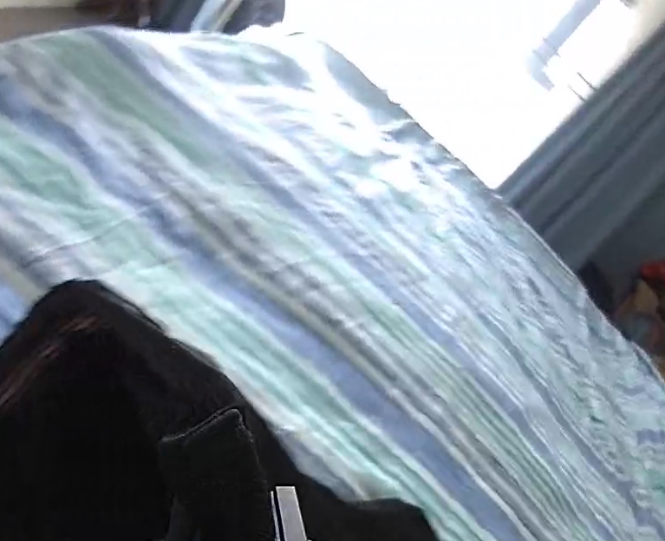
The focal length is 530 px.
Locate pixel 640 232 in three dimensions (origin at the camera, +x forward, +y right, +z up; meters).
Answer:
(2.386, 1.560, 0.252)

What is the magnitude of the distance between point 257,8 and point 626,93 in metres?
2.094

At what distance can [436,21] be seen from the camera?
9.115 feet

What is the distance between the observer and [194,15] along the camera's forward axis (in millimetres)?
2460

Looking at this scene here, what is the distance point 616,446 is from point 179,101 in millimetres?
1037

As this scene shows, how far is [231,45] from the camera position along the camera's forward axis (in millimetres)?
915

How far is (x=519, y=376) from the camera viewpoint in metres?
0.789

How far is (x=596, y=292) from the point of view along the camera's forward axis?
2.450 metres

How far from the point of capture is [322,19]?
3026 mm

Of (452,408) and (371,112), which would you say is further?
(371,112)

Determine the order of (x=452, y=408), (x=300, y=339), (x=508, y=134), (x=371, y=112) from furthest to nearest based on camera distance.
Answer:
(x=508, y=134)
(x=371, y=112)
(x=452, y=408)
(x=300, y=339)

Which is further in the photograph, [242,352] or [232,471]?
[242,352]

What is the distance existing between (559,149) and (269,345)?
2.238 m

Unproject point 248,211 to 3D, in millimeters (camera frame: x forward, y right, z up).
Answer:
(552, -86, 62)

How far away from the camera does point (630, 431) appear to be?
1.116 meters

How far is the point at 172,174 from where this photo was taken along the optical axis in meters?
0.509

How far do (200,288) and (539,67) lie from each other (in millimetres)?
2864

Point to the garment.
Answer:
[65,448]
